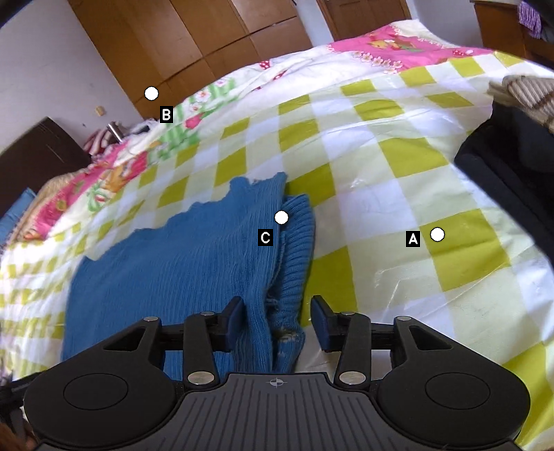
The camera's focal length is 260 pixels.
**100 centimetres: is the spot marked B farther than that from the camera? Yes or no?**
Yes

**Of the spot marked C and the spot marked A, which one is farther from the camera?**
From the camera's viewpoint, the farther of the spot marked A and the spot marked C is the spot marked C.

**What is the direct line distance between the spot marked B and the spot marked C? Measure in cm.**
The spot marked C lies at a distance from the spot marked B of about 245 centimetres.

